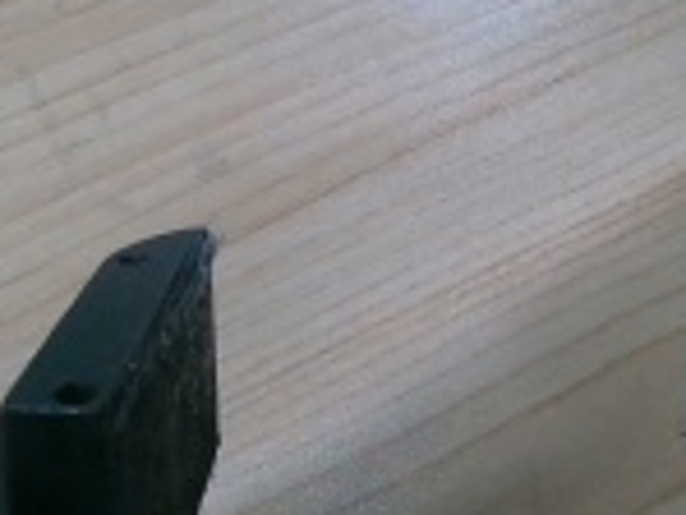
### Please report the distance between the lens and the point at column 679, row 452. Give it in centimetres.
13.0cm

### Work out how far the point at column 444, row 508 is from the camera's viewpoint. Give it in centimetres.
12.7cm

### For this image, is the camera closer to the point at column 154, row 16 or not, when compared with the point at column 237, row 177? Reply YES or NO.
NO

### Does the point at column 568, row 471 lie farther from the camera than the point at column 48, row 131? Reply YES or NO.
NO

